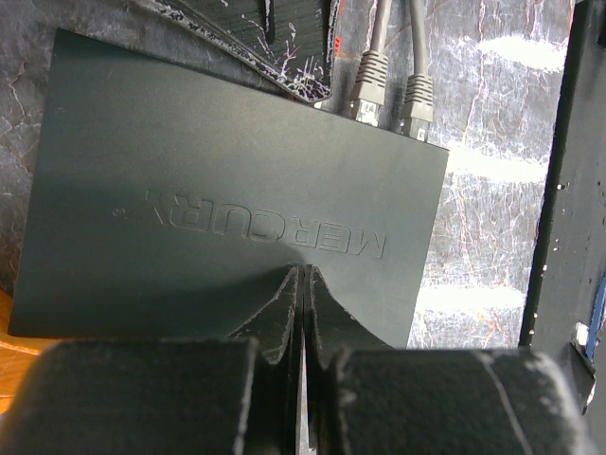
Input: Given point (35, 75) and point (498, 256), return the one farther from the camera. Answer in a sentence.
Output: Of point (35, 75) and point (498, 256), the one with the larger depth is point (498, 256).
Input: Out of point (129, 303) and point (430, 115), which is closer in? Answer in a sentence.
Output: From the camera's viewpoint, the closer of point (129, 303) and point (430, 115) is point (129, 303).
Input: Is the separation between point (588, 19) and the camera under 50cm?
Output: yes
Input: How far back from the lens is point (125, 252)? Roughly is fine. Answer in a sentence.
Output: From the lens, point (125, 252) is about 13cm away.
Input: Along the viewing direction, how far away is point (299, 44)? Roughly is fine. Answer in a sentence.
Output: Point (299, 44) lies at roughly 13cm from the camera.
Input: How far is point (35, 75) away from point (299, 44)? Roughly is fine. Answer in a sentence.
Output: Measured in 3D, the distance from point (35, 75) to point (299, 44) is 10cm.
